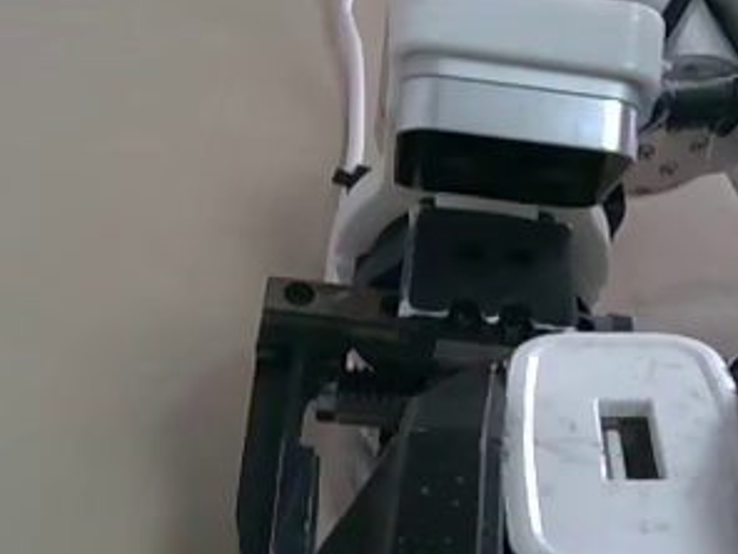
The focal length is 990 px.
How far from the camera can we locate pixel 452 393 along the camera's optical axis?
0.291 ft

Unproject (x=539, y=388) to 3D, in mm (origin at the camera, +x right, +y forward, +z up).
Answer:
(16, 88, -10)

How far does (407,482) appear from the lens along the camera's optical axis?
73 millimetres

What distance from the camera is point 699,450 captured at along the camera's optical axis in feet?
0.26

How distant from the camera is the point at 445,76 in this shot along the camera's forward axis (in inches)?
6.31

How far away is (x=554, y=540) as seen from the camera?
0.239 ft

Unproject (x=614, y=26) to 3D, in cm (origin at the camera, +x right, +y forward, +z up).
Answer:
(4.1, 16.2, 4.2)

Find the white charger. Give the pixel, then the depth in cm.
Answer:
(622,520), 7.4 cm

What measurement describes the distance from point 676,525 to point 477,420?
0.02 meters

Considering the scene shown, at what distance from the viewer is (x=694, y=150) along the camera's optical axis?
278 millimetres

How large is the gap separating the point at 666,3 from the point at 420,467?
224 mm

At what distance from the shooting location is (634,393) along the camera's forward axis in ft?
0.29

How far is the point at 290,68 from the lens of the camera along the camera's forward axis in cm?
47.5

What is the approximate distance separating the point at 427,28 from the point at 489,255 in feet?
0.18
